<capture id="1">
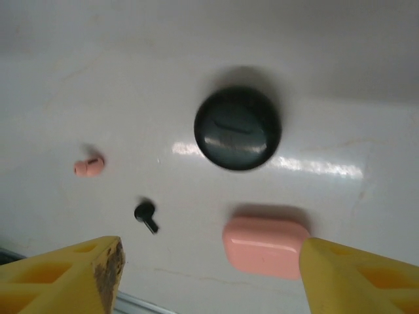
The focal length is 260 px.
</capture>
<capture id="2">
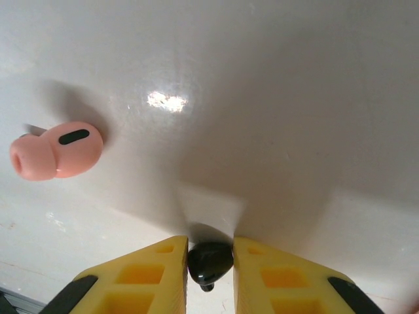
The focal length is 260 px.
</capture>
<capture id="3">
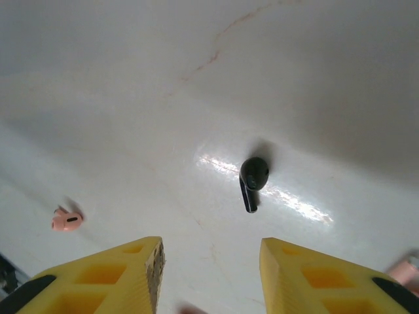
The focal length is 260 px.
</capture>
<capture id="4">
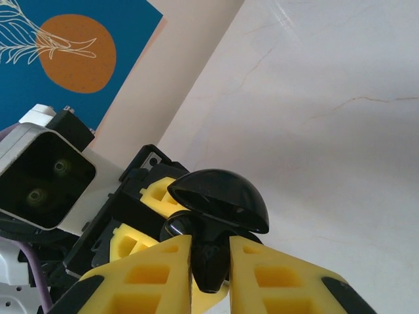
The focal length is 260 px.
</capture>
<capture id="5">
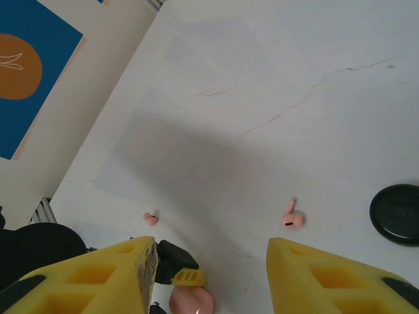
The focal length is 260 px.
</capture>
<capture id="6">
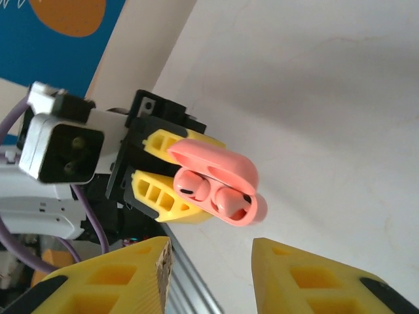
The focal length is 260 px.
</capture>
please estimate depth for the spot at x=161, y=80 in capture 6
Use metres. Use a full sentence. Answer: The distance from the camera to the spot at x=161, y=80 in capture 6 is 0.656 m.
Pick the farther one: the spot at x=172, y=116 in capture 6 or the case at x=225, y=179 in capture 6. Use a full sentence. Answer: From the camera's viewpoint, the farther of the spot at x=172, y=116 in capture 6 and the case at x=225, y=179 in capture 6 is the spot at x=172, y=116 in capture 6.
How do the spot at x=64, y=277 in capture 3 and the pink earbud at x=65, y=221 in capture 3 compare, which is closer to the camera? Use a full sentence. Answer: Comparing how far the spot at x=64, y=277 in capture 3 and the pink earbud at x=65, y=221 in capture 3 are from the camera, the nearer is the spot at x=64, y=277 in capture 3.
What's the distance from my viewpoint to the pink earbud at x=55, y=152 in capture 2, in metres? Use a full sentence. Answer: The camera's distance to the pink earbud at x=55, y=152 in capture 2 comes out to 0.067 m.
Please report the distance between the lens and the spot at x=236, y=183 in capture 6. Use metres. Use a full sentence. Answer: The distance between the lens and the spot at x=236, y=183 in capture 6 is 0.133 m.
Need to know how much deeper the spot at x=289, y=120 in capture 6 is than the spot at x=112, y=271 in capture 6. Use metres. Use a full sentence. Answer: The distance from the camera to the spot at x=289, y=120 in capture 6 minus the distance to the spot at x=112, y=271 in capture 6 comes out to 0.299 m.
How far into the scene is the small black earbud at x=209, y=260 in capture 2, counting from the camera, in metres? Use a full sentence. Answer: Judging by eye, the small black earbud at x=209, y=260 in capture 2 is 0.085 m from the camera.
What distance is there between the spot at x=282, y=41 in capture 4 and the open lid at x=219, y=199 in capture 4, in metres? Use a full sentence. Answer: The estimated distance from the open lid at x=219, y=199 in capture 4 to the spot at x=282, y=41 in capture 4 is 0.434 m.
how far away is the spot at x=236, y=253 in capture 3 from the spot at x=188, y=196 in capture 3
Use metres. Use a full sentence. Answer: The distance separating the spot at x=188, y=196 in capture 3 and the spot at x=236, y=253 in capture 3 is roughly 0.045 m.
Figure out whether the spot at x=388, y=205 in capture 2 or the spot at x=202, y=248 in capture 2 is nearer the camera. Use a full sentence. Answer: From the camera's viewpoint, the closer of the spot at x=202, y=248 in capture 2 and the spot at x=388, y=205 in capture 2 is the spot at x=388, y=205 in capture 2.
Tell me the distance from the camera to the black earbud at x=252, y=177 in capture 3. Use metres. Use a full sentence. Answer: The distance between the lens and the black earbud at x=252, y=177 in capture 3 is 0.114 m.
